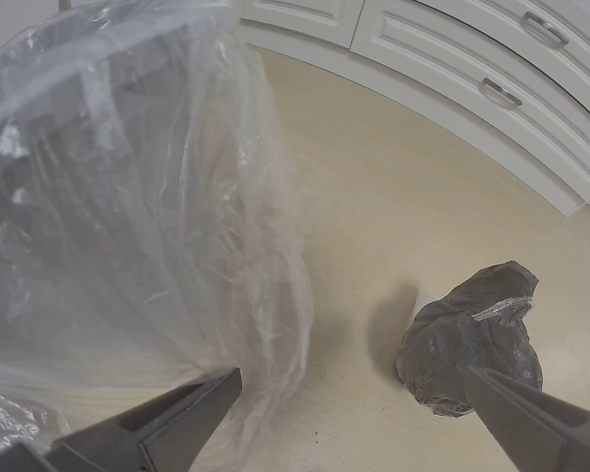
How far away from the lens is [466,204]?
0.38 metres

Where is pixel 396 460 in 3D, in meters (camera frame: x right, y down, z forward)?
(0.087, 0.219, 0.165)

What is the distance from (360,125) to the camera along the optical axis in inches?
18.90

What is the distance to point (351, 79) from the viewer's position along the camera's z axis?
0.63m

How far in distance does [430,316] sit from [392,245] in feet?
0.55

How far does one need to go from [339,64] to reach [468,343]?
2.465 ft

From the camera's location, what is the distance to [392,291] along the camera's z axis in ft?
0.89

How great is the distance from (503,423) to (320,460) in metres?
0.20

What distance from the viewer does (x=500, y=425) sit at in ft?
0.15

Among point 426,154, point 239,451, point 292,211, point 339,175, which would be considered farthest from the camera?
point 426,154

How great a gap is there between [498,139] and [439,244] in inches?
16.83

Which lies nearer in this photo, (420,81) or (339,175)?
(339,175)

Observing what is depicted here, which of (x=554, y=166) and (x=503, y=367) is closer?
(x=503, y=367)

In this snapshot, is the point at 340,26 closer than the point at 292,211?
No

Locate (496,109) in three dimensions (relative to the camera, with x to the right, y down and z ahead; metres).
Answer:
(0.465, -0.320, 0.421)

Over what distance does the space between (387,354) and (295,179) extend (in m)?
0.27

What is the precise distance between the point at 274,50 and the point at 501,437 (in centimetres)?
94.4

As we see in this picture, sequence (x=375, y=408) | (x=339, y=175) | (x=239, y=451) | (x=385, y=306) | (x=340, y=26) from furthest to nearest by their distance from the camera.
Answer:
(x=340, y=26)
(x=339, y=175)
(x=385, y=306)
(x=375, y=408)
(x=239, y=451)

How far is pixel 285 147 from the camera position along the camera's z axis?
40.3 cm

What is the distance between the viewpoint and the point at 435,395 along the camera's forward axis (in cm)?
12.5

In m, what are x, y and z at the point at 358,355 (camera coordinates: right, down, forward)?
(0.062, 0.123, 0.228)

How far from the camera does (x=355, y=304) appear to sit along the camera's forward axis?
0.26 meters

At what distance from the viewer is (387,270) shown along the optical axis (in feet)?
0.94
